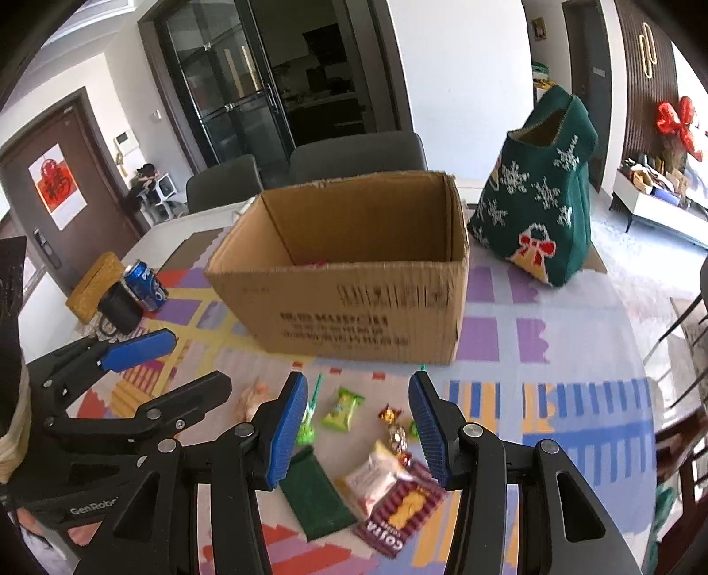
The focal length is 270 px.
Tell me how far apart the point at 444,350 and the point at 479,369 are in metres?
0.053

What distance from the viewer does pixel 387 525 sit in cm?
17.4

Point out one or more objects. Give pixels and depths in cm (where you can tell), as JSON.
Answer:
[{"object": "maroon Costa pack", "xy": [401, 518], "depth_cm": 17.6}, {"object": "dark green pack", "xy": [314, 500], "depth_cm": 19.8}, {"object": "pale packet", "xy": [376, 476], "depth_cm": 19.1}, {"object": "yellow woven box", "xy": [93, 285]}]

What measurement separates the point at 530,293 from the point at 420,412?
0.963 ft

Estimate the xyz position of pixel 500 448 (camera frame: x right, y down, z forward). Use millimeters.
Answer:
(42, 43, 65)

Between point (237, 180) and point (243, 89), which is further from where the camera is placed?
point (243, 89)

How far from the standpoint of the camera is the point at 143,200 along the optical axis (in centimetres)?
155.7

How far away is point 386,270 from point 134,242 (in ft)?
8.361

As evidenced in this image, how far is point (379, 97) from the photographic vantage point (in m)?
1.135

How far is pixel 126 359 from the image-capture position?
0.409ft

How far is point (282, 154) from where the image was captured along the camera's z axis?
148.0 centimetres

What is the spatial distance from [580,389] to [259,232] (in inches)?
16.30

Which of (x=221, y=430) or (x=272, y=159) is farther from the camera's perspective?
(x=272, y=159)

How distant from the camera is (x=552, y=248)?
25.9 cm

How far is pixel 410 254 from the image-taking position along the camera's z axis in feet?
1.114

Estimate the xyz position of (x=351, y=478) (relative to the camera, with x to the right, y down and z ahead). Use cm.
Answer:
(-0.5, 14.7, 19.8)

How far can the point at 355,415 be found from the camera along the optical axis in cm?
25.8

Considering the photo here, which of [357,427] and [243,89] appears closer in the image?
[357,427]
